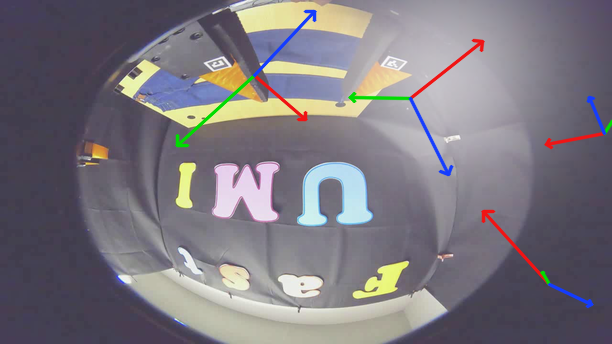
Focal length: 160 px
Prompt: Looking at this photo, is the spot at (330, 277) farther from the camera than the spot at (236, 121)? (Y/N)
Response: N

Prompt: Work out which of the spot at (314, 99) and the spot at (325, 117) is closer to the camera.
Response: The spot at (314, 99)

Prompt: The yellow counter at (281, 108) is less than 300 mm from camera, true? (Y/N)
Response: N

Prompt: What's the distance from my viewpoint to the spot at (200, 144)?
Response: Approximately 799 mm

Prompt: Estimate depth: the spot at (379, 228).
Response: Approximately 655 mm

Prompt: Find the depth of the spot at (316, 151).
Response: Approximately 750 mm

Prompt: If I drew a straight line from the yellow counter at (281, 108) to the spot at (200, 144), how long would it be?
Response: Approximately 580 mm

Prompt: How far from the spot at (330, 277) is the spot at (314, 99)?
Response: Approximately 1058 mm

